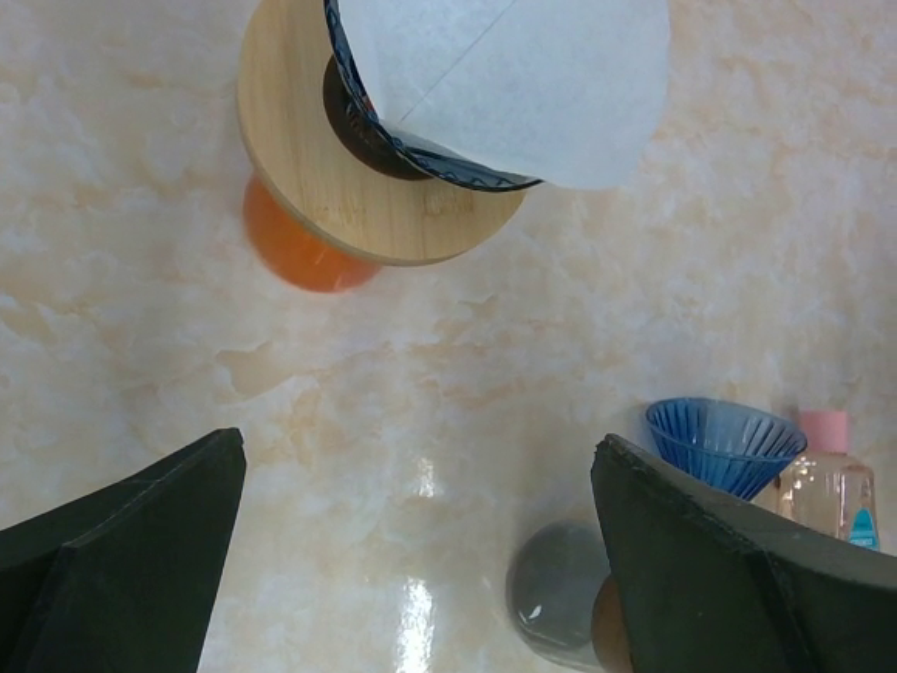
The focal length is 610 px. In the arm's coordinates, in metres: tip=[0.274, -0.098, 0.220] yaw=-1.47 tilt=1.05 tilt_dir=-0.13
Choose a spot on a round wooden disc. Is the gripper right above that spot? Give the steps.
Round wooden disc: pixel (379, 217)
Going straight down, the gripper lands at: (283, 454)
Error right in the picture ≈ 0.009 m
Error up in the picture ≈ 0.083 m
Picture right, in the arm's axes = (cos(yaw), sin(yaw)) = (cos(-1.47), sin(-1.47)) = (0.101, -0.995)
Picture up, in the arm's axes = (-sin(yaw), cos(yaw)) = (0.995, 0.101)
Move = error right * picture right + error up * picture up = 0.009 * (0.101, -0.995) + 0.083 * (0.995, 0.101) = (0.083, -0.001) m
New position = tip + move = (0.274, -0.098) + (0.083, -0.001) = (0.357, -0.099) m
Distance to move = sqrt(0.083^2 + (-0.001)^2) = 0.083 m
Lined up (within 0.02 m)? 0.083 >= 0.02, so no
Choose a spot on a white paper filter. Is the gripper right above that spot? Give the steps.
White paper filter: pixel (542, 88)
Going straight down, the gripper lands at: (283, 454)
Error right in the picture ≈ 0.025 m
Error up in the picture ≈ 0.088 m
Picture right, in the arm's axes = (cos(yaw), sin(yaw)) = (cos(-1.47), sin(-1.47)) = (0.101, -0.995)
Picture up, in the arm's axes = (-sin(yaw), cos(yaw)) = (0.995, 0.101)
Move = error right * picture right + error up * picture up = 0.025 * (0.101, -0.995) + 0.088 * (0.995, 0.101) = (0.090, -0.016) m
New position = tip + move = (0.274, -0.098) + (0.090, -0.016) = (0.364, -0.114) m
Distance to move = sqrt(0.090^2 + (-0.016)^2) = 0.091 m
Lined up (within 0.02 m)? 0.091 >= 0.02, so no
